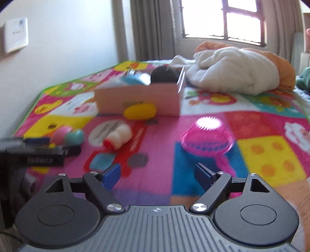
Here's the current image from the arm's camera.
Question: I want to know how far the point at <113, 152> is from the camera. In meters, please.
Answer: ~0.206 meters

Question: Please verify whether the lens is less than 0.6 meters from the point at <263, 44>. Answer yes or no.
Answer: no

